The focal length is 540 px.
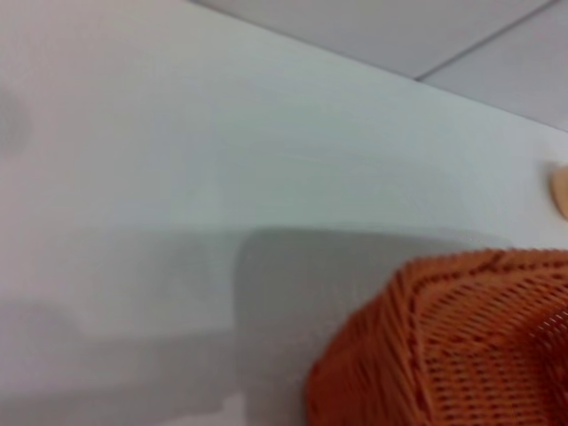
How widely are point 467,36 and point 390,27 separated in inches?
2.53

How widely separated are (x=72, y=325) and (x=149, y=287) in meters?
0.038

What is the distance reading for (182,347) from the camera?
25.3 cm

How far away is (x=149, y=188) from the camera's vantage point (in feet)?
0.881

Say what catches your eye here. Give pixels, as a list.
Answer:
- basket (452, 346)

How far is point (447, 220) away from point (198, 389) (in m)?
0.244

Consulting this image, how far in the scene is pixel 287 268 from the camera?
0.305 m

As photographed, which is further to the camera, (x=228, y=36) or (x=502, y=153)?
(x=502, y=153)

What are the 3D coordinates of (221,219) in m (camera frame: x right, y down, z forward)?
(-0.030, 0.002, 0.289)

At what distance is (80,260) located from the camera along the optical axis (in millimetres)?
238

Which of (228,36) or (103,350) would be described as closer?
(103,350)

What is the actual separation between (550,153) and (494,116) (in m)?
0.099

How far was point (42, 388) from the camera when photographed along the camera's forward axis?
0.213 m

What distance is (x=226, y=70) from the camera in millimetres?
323

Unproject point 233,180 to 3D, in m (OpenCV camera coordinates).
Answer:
(-0.025, -0.019, 0.302)

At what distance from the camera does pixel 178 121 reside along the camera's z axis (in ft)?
0.957

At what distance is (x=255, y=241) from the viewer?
29.8 centimetres

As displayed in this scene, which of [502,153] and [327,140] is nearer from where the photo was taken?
[327,140]
